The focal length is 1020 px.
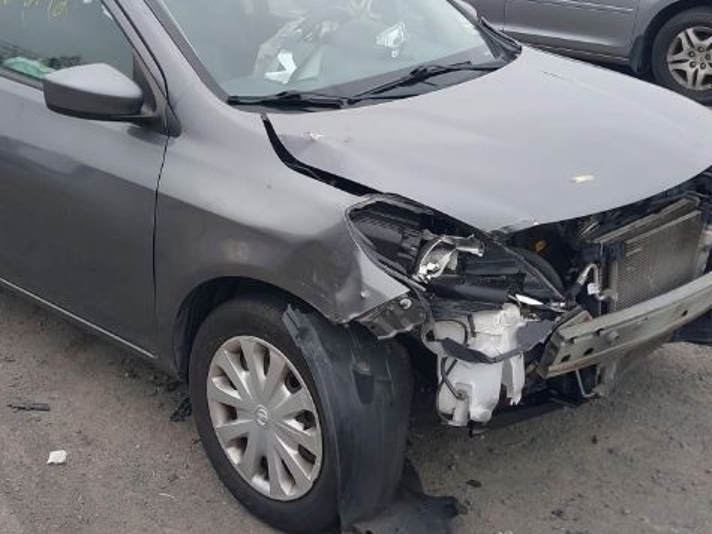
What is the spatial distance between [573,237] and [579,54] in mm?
5836

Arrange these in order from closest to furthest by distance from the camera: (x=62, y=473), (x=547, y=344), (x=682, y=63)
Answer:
(x=547, y=344)
(x=62, y=473)
(x=682, y=63)

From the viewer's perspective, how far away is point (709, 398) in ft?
13.4

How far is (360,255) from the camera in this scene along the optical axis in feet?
9.07

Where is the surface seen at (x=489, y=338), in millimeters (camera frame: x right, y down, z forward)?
(352, 187, 2812)

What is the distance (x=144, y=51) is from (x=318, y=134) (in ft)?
2.24

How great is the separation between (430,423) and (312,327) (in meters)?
1.09

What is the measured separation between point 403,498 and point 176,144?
1.29 m

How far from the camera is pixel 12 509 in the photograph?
3272mm

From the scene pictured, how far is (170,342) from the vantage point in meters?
3.37

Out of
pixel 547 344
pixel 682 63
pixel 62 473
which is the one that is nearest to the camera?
pixel 547 344

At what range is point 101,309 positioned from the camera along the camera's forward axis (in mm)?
3568

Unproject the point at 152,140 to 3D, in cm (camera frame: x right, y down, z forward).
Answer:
(-66, -41, 326)

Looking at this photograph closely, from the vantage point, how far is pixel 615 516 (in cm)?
340

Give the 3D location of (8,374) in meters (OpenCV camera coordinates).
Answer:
(-1.39, 0.43, 4.03)

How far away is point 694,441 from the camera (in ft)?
12.5

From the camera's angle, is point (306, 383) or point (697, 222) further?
point (697, 222)

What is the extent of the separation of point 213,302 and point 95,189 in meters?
0.58

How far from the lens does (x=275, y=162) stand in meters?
3.02

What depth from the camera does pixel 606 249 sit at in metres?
3.20

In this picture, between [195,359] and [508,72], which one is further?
[508,72]

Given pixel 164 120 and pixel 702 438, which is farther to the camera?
pixel 702 438

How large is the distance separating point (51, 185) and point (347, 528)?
1.56 metres
